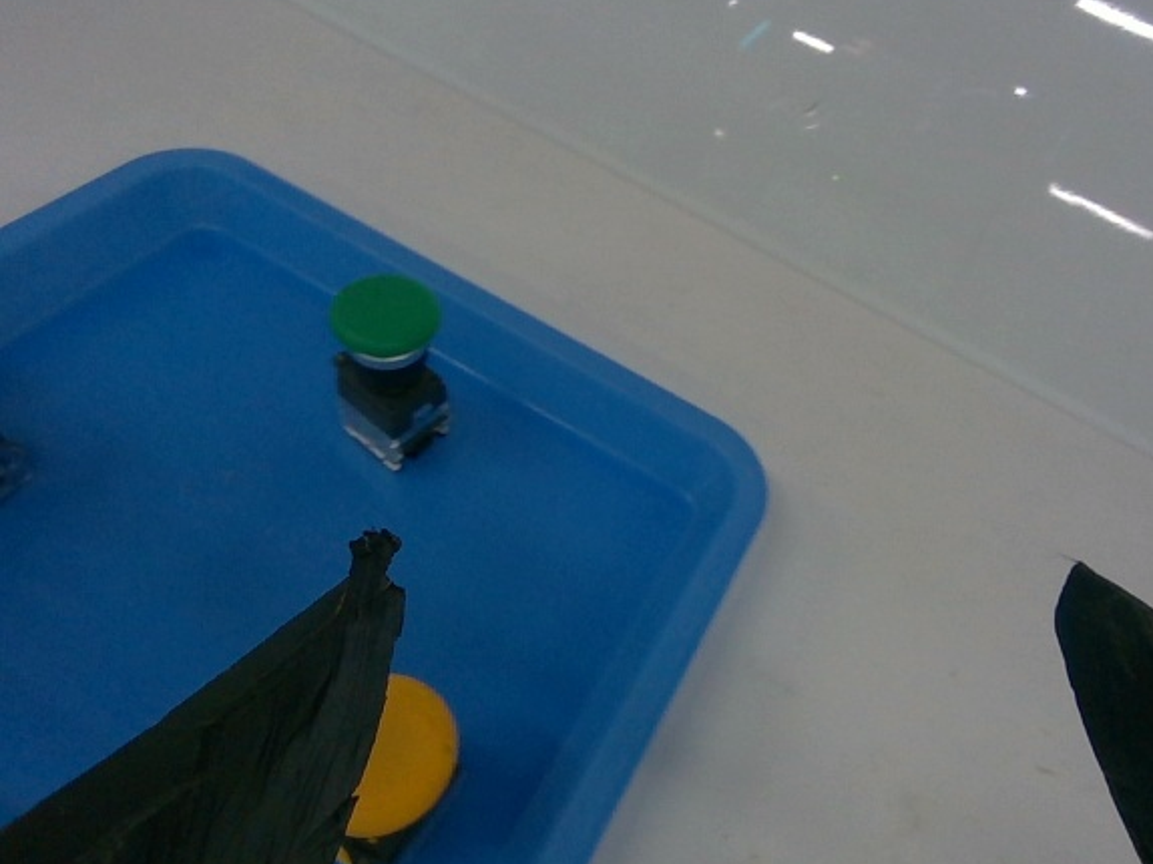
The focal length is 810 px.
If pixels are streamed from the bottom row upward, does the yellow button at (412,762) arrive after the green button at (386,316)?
no
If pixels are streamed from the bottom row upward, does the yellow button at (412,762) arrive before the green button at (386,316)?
yes
